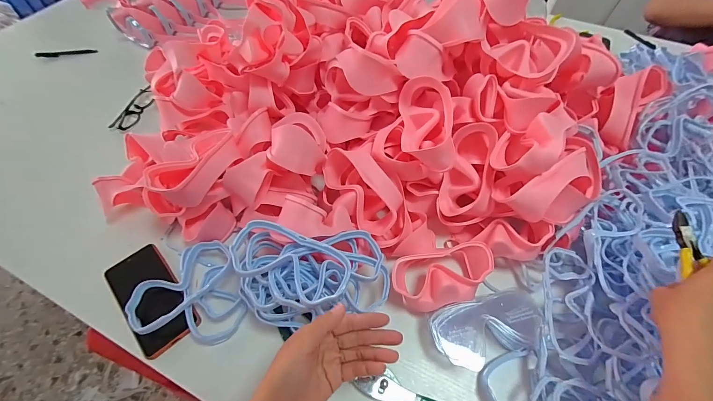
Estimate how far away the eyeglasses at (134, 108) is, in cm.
68.9
